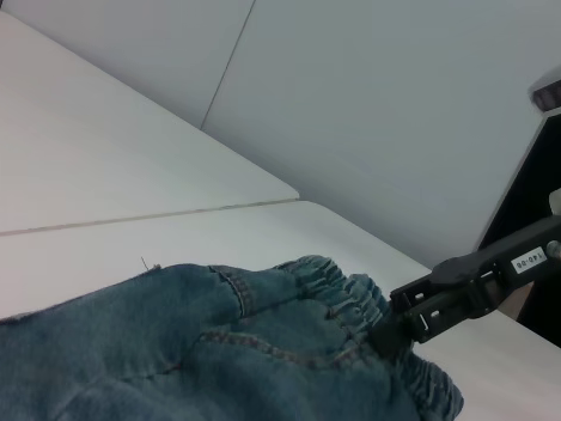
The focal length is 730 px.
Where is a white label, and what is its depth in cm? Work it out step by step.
Position in the image: (532, 258)
Endpoints: (514, 267), (543, 253)
Size in pixels = sqrt((543 - 514)**2 + (267 - 253)**2) = 32 px
Actual size ~ 2.2 cm
Depth = focal length * actual size / size in pixels = 730 * 2.2 / 32 = 50.2 cm
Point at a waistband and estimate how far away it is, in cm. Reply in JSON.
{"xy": [430, 390], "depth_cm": 44.5}
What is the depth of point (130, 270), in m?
0.49
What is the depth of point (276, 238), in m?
0.67
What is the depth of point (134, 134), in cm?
78.5
